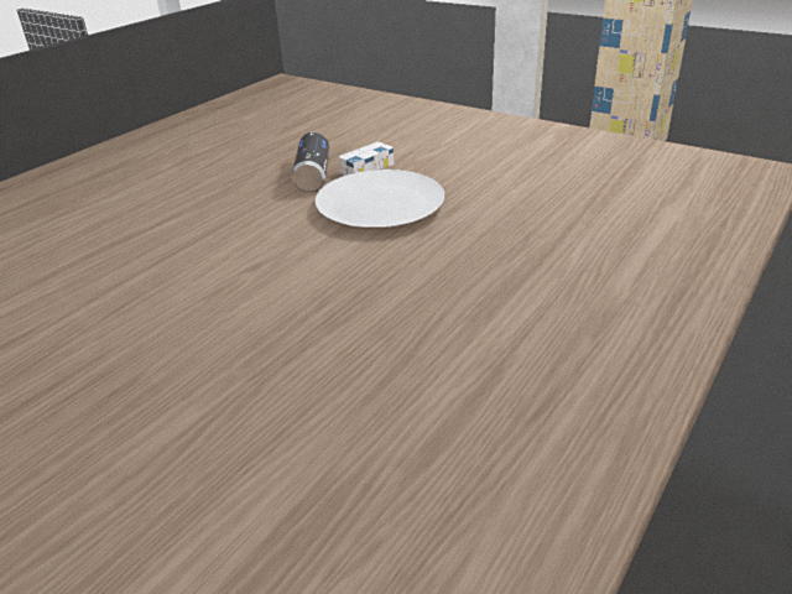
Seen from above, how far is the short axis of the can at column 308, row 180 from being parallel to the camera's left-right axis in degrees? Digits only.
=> 0
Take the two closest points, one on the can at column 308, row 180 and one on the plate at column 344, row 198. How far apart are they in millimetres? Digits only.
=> 9
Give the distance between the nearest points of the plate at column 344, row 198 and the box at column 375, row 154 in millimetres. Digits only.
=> 10
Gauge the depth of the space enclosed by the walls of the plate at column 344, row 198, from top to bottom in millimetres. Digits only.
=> 13
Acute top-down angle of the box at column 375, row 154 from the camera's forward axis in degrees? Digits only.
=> 49
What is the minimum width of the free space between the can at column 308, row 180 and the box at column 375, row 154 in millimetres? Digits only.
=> 19
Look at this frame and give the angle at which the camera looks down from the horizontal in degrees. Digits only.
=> 34
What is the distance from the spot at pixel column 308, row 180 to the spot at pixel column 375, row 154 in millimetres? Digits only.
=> 128
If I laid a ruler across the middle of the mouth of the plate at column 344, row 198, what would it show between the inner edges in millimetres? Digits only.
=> 191
